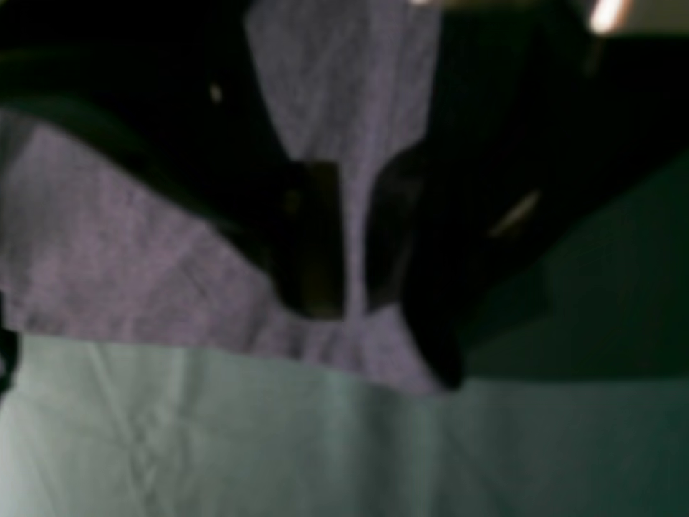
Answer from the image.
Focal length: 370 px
### distance from camera to the spot at column 494, row 287? Reply in plain English.
Estimated at 0.099 m.

### distance from camera to the spot at column 506, row 285? Reply in plain English.
Estimated at 0.098 m.

### distance from camera to the spot at column 631, row 331? Reply in plain English.
Estimated at 0.089 m.

### distance from camera to the spot at column 636, row 276? Reply in plain English.
Estimated at 0.089 m.

### distance from camera to the spot at column 410, row 449? Reply in plain English.
Estimated at 0.123 m.

### distance from camera to the spot at column 158, row 352? Reply in plain English.
Estimated at 0.204 m.

### Checking: how far is the spot at column 647, row 381 from my camera right now? Reply in plain English.
About 0.086 m from the camera.

### Not the pixel distance, the real one: how far is the spot at column 494, row 287 from the spot at column 410, row 449? Reply in plain English.
Best guess: 0.063 m.

